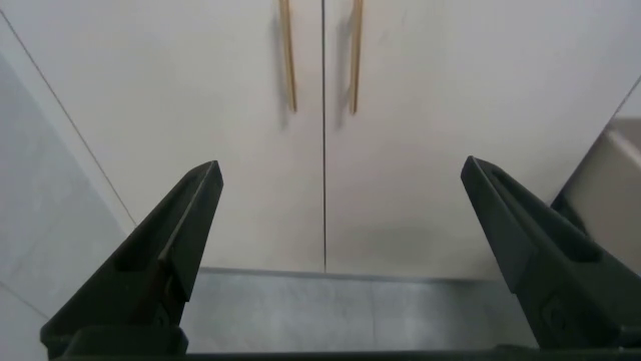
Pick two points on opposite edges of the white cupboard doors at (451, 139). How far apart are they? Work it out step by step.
True span ≈ 36.7 cm
Opposite edges: (327, 139), (595, 139)
Span in the image = 595 - 327 = 268 px
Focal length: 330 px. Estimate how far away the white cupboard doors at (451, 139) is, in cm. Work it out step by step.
Distance = focal length * true span / span in the image = 330 * 36.7 / 268 = 45.2 cm
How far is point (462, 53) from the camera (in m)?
0.369
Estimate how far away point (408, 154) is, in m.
0.472
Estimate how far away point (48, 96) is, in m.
0.445
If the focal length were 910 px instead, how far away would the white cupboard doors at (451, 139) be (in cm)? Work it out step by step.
Distance = focal length * true span / span in the image = 910 * 36.7 / 268 = 124.6 cm
